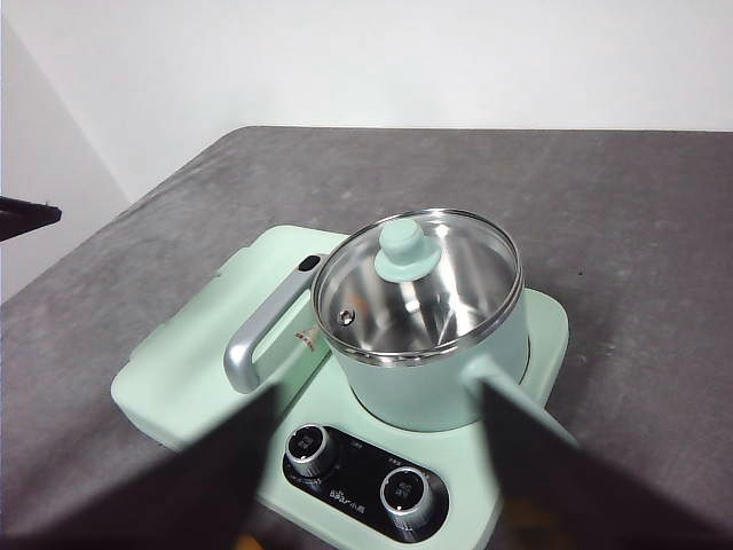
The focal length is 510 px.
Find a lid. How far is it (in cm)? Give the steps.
Position in the image: (420, 283)
Endpoints: (318, 323), (515, 249)
Size in the image = √((515 - 318)² + (323 - 249)²) = 210 px
Actual size ≈ 15.3 cm
Depth = focal length · actual size / size in the image = 510 · 15.3 / 210 = 37.2 cm
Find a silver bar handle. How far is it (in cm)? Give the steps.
Position in the image: (243, 377)
Endpoints: (232, 385), (293, 270)
Size in the image = √((293 - 232)² + (385 - 270)²) = 130 px
Actual size ≈ 10.9 cm
Depth = focal length · actual size / size in the image = 510 · 10.9 / 130 = 42.8 cm
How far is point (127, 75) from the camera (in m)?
1.198
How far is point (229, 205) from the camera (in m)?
0.852
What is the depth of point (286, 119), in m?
1.037
